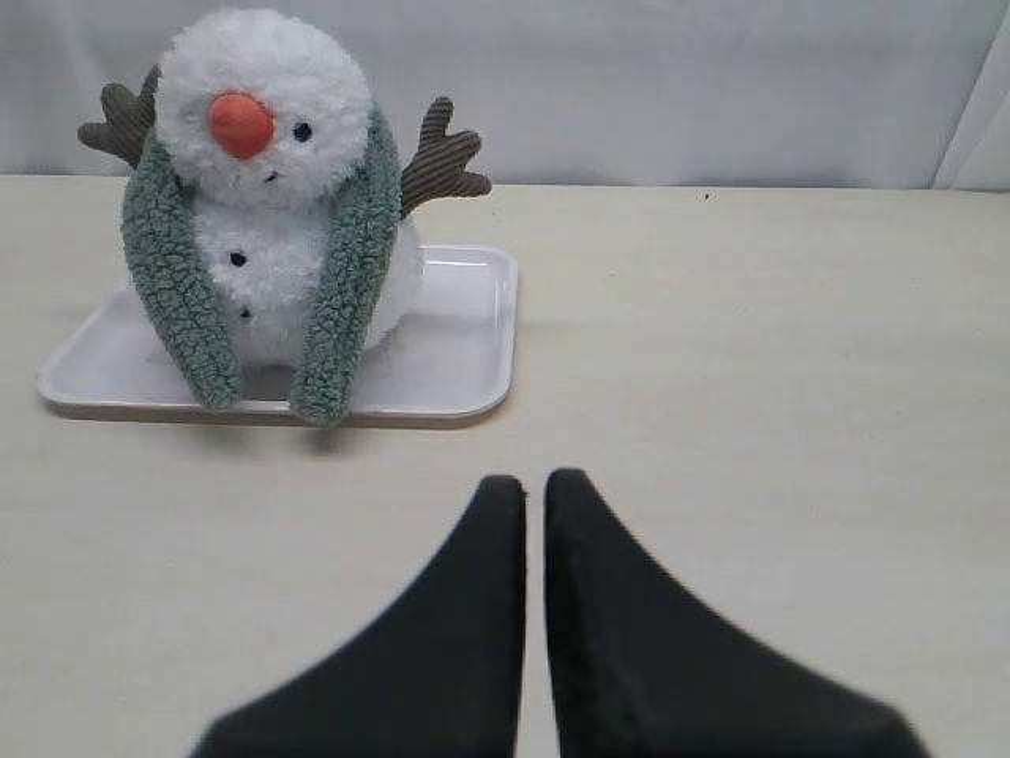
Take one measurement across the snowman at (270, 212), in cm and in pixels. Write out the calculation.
Actual size: about 14.9 cm
Edge pixels: (126, 192), (416, 234)
Size in pixels = sqrt((416 - 126)^2 + (234 - 192)^2) = 293 px
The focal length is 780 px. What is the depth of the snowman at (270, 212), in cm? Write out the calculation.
Distance from the camera = focal length * actual size / size in pixels = 780 * 14.9 / 293 = 39.7 cm
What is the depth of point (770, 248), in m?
0.60
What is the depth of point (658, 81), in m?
0.65
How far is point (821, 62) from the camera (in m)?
0.63
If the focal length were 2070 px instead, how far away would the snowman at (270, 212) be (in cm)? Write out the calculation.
Distance from the camera = focal length * actual size / size in pixels = 2070 * 14.9 / 293 = 105.3 cm
